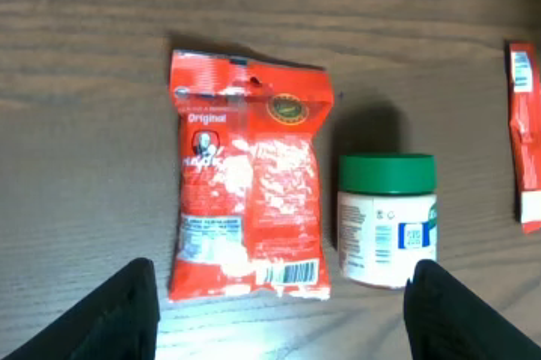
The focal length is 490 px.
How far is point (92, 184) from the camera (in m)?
0.33
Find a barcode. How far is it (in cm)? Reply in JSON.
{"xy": [520, 57], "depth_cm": 41.1}
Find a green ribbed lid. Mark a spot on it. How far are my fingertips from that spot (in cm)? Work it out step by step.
Where the fingertips would meet: pixel (273, 286), depth ≈ 9.5 cm
Green ribbed lid: pixel (372, 173), depth ≈ 31.6 cm
Forward = object depth − fingertip depth = 31.6 − 9.5 = 22.1 cm
Right of the fingertips ≈ 6.2 cm
Down from the fingertips ≈ 0.5 cm
Straight-line distance = √(forward² + right² + down²) = √(22.1² + 6.2² + 0.5²) = 23.0 cm
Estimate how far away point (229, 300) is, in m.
0.35
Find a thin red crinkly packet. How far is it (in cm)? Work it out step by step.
Location: (252, 104)
Edges: (250, 291), (251, 61)
Apparent size = √((251 − 250)² + (291 − 61)²) = 230 px
Actual size ≈ 15.5 cm
Distance = focal length × actual size ÷ apparent size = 490 × 15.5 ÷ 230 = 33.0 cm
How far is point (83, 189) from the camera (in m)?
0.33
